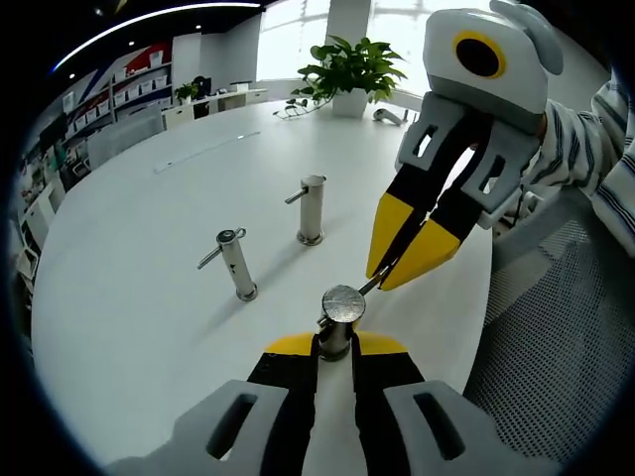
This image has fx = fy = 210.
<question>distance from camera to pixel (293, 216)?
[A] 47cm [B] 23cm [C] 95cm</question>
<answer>B</answer>
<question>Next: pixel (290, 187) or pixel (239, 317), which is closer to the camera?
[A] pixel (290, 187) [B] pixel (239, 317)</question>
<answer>B</answer>
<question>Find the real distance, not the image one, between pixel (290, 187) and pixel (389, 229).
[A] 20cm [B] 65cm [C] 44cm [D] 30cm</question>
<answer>A</answer>
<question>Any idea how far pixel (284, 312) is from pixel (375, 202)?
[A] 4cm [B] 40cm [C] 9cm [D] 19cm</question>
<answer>D</answer>
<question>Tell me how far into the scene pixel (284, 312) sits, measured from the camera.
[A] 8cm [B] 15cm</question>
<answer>B</answer>
